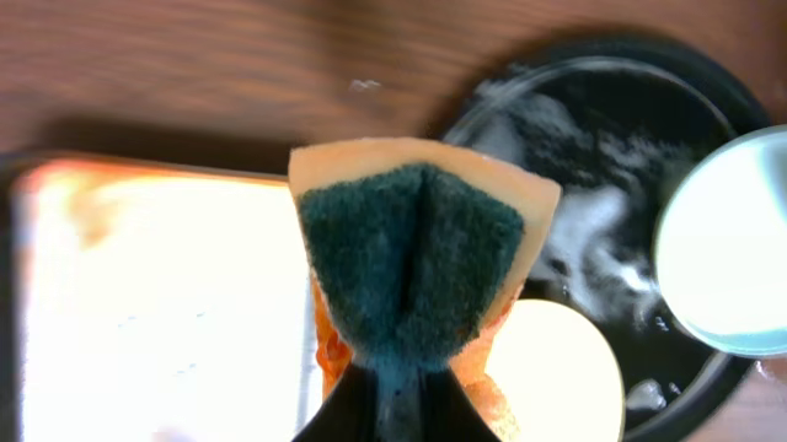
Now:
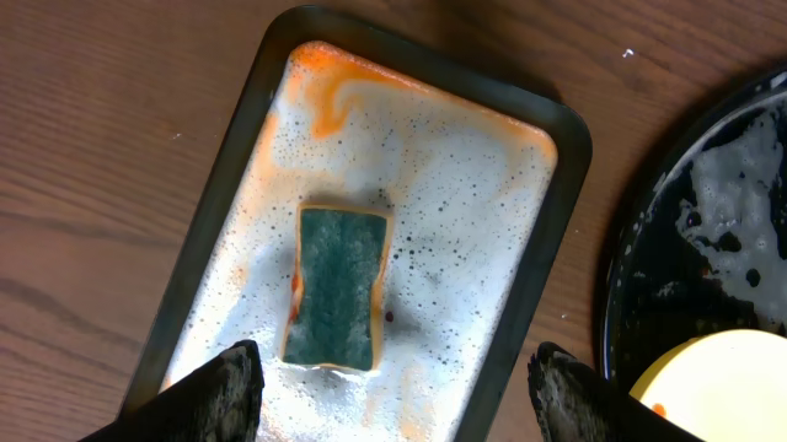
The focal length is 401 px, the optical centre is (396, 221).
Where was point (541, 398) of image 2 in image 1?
on the gripper
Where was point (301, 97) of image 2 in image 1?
[61, 215]
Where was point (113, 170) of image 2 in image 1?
out of view
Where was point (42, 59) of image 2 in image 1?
out of view
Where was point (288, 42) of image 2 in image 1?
[24, 166]
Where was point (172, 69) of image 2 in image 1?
out of view
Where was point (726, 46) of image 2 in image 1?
[453, 56]
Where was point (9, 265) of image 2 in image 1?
out of view
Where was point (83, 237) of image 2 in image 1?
out of view
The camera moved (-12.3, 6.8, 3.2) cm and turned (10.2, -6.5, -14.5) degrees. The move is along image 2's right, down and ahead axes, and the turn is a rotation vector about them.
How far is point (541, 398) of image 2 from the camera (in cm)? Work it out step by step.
Match in image 1: it moves with the camera, so can't triangulate
Estimated depth: about 9.2 cm
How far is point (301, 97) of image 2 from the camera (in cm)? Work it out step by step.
Match in image 1: (61, 215)
Lens distortion: small
Corrected for the turn = (61, 215) rotated by (-10.2, 6.5, 14.5) degrees = (135, 212)
Shift in x = 135 - 301 = -166 px
Pixels from centre = 135 - 396 = -261 px
Depth = (focal length * move right - pixels from centre * move ahead) / shift = (401 * (-12.3) - (-261) * 3.2) / (-166) = (-4932.3 - (-835.2)) / (-166) = -4097.1 / (-166) = 24.7 cm
